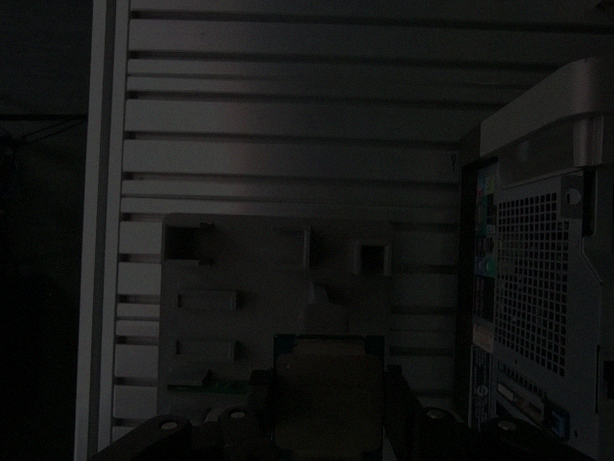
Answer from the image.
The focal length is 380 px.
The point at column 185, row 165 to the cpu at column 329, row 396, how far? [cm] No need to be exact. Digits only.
28

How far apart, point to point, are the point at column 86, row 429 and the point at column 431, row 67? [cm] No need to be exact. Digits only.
49

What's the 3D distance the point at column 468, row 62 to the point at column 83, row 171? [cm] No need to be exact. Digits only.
124

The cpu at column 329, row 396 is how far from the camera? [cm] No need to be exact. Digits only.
15

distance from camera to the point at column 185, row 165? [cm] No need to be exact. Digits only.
37

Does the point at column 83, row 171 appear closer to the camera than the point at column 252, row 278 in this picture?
no

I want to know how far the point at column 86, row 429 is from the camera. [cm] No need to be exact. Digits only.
37

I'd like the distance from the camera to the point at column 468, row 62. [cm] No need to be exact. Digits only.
37

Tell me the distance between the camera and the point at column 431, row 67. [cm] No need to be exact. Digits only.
37

